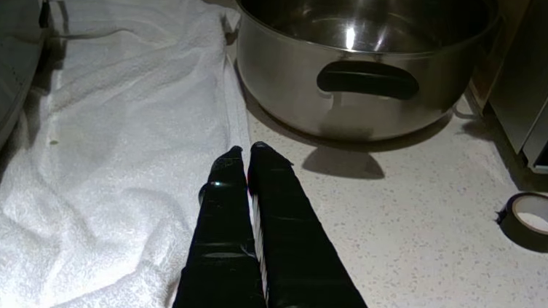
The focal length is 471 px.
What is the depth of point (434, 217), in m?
0.413
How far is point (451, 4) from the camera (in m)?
0.505
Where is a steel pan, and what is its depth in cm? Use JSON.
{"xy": [365, 33], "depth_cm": 56.2}
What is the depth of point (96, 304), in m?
0.310
